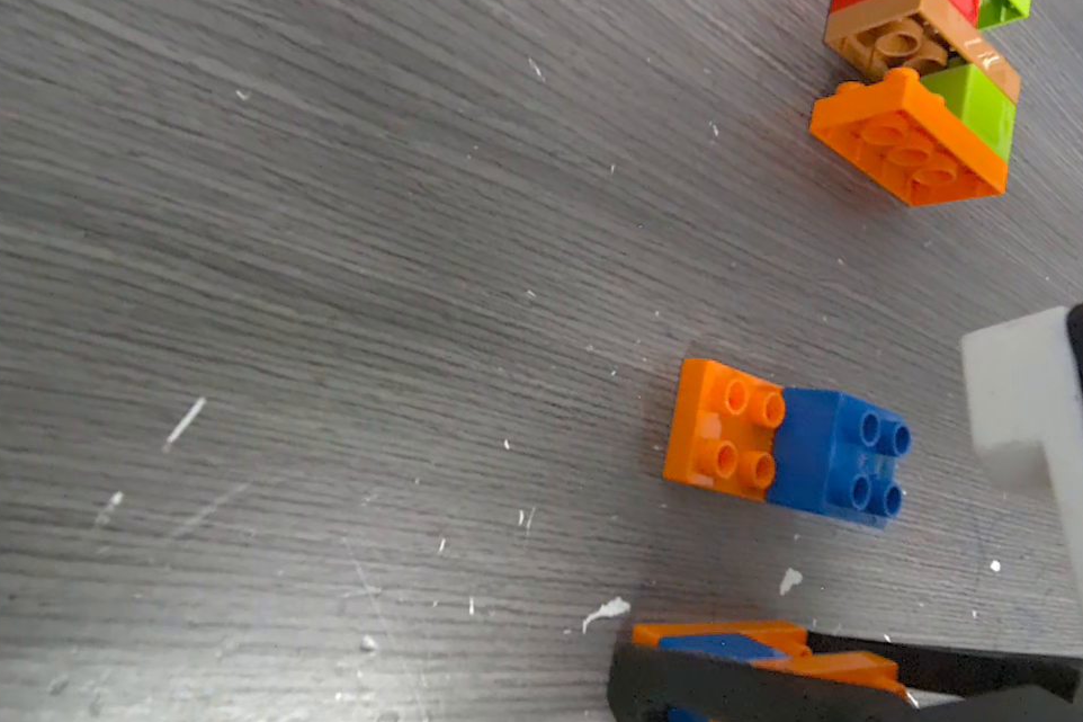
Operator: The lego located at 839,439 — depth in inches? A rough figure will do.
Robot: 8 inches
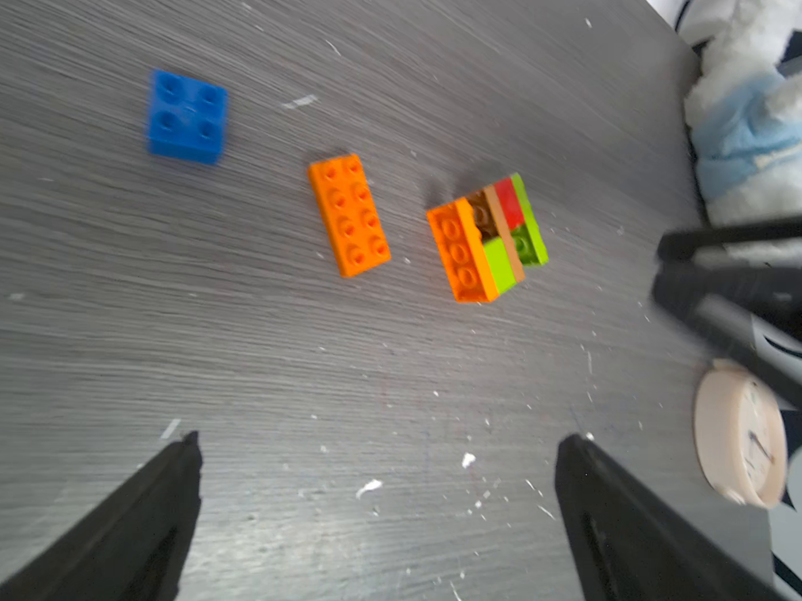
Operator: The lime green oblong brick located at 533,255 — depth in inches? A rough figure will do.
Robot: 11 inches
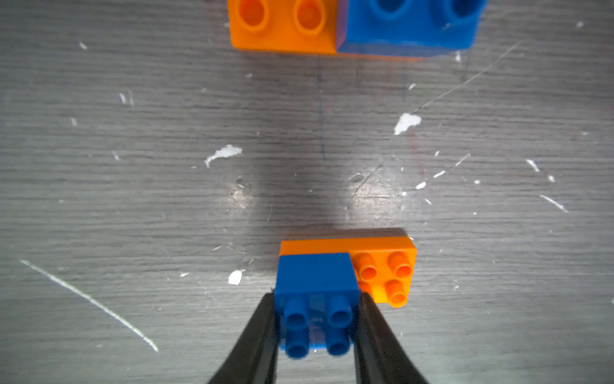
Operator: The blue square lego brick located at 316,287 — depth in inches? A rough figure will do.
Robot: 3 inches
